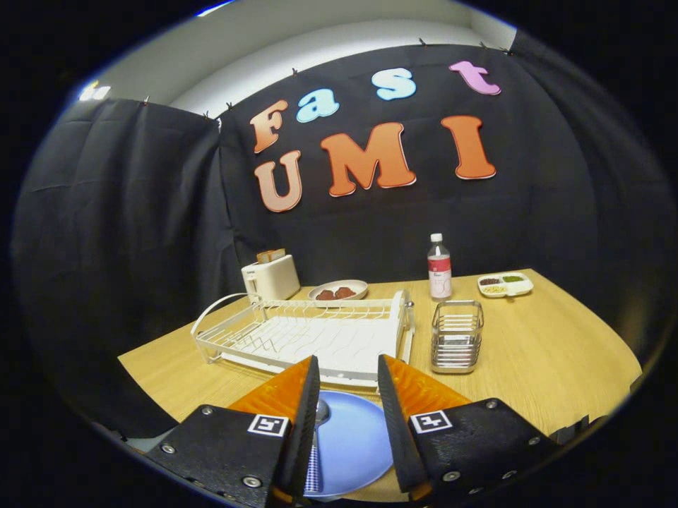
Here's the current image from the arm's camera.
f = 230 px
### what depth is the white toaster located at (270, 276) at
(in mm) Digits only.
706

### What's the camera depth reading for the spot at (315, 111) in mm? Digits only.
854

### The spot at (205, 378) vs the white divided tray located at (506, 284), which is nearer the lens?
spot at (205, 378)

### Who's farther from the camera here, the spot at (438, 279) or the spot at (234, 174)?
spot at (234, 174)

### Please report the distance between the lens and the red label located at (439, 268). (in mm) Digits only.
511

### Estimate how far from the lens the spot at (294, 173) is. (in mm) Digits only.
956

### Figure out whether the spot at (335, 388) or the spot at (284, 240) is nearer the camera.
spot at (335, 388)

